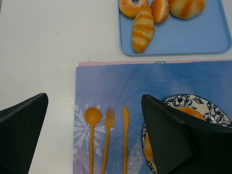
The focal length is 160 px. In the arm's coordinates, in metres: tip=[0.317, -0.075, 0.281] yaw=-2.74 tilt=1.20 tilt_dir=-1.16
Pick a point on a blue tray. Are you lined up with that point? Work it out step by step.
Blue tray: pixel (199, 35)
Going straight down, the gripper lands at: (101, 118)
Offset right in the image ≈ 0.279 m
Offset up in the image ≈ 0.226 m
Image right, in the arm's axes = (cos(yaw), sin(yaw)) = (cos(-2.74), sin(-2.74)) = (-0.920, -0.391)
Image up, in the arm's axes = (-sin(yaw), cos(yaw)) = (0.391, -0.920)
Move = offset right * image right + offset up * image up = 0.279 * (-0.920, -0.391) + 0.226 * (0.391, -0.920) = (-0.168, -0.317) m
Target = tip + move = (0.317, -0.075) + (-0.168, -0.317) = (0.149, -0.392) m
Distance to move = sqrt((-0.168)^2 + (-0.317)^2) = 0.359 m
Lined up (within 0.02 m)? 0.359 >= 0.02, so no
